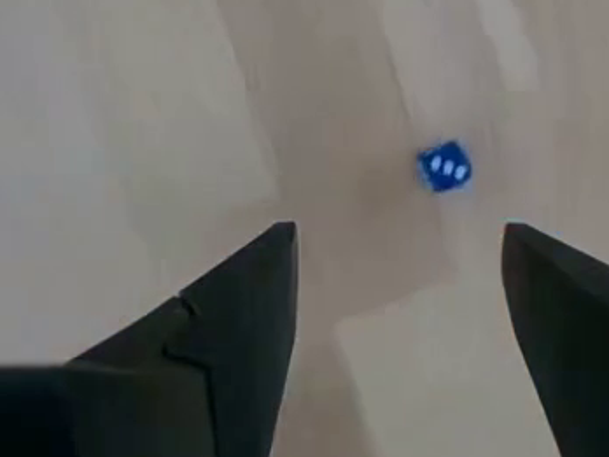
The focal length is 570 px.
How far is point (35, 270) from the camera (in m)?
0.184
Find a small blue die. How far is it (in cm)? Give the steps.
Position in the image: (445, 161)
Edge pixels: (420, 177), (468, 158)
Size in pixels = sqrt((468 - 420)^2 + (177 - 158)^2) = 52 px
Physical size: about 1.6 cm
Distance from the camera = focal length * physical size / size in pixels = 570 * 1.6 / 52 = 17.5 cm
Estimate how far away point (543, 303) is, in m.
0.089
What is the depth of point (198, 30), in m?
0.183
